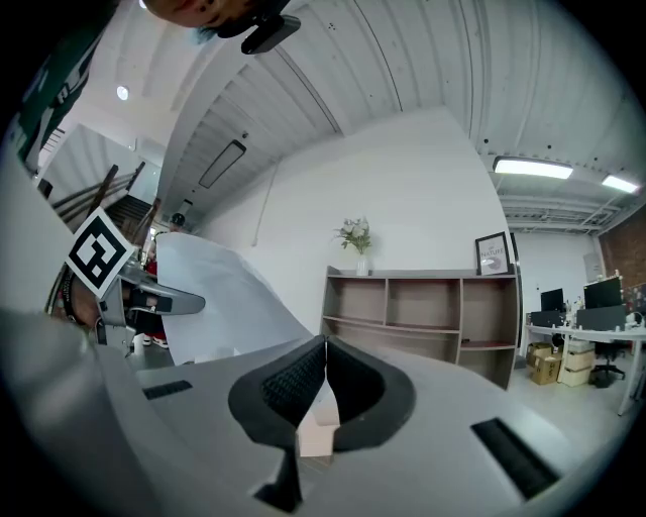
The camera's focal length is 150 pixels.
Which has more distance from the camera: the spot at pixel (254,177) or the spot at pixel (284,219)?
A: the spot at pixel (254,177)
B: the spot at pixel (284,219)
A
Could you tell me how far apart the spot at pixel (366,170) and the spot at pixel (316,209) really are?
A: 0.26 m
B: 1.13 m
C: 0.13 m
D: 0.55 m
D
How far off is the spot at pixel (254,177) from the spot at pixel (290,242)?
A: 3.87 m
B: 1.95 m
B
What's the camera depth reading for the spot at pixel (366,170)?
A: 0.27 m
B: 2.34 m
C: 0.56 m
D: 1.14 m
D
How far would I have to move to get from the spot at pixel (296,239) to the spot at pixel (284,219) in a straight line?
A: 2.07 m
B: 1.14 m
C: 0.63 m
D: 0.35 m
D
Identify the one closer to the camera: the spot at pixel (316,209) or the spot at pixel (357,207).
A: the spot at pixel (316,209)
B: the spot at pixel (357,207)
B
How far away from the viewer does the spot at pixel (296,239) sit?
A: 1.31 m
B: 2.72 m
A
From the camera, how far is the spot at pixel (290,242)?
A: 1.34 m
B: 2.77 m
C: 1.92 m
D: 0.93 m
A
